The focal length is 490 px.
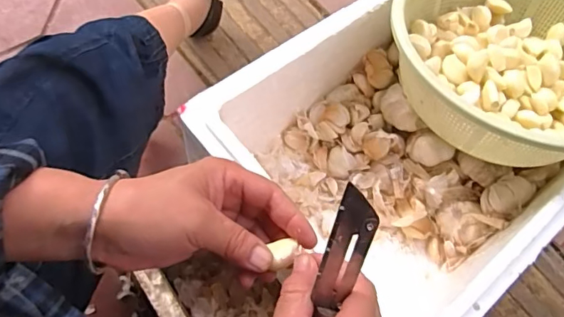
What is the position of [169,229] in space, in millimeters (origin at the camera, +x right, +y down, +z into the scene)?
(-65, 41, 285)

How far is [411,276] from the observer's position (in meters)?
0.532

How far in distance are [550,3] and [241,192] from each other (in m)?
0.439

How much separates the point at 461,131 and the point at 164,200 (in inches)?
11.76

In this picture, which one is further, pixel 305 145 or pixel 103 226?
pixel 305 145

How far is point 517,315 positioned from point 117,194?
0.723 meters

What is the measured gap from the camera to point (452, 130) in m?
0.465

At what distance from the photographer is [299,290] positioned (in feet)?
0.943

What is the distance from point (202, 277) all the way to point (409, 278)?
30.2cm

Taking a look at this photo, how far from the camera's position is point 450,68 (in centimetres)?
50.4

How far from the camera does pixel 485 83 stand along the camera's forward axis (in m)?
0.487

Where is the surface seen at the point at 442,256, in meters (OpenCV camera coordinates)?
(0.176, 0.107, 0.536)

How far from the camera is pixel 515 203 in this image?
0.498 m

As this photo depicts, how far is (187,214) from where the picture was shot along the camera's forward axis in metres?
0.290

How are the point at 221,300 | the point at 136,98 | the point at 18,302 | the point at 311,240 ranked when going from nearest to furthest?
the point at 311,240, the point at 18,302, the point at 136,98, the point at 221,300

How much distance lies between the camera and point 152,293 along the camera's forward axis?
20.94 inches

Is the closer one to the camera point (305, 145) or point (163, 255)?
point (163, 255)

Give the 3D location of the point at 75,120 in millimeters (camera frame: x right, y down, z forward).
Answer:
(-228, -42, 547)

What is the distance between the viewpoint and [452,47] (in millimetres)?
511

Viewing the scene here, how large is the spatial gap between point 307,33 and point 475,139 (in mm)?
191

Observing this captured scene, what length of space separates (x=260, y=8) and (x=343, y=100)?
21.68 inches

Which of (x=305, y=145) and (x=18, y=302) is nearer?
(x=18, y=302)

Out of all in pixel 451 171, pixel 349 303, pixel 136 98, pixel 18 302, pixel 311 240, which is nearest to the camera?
pixel 349 303
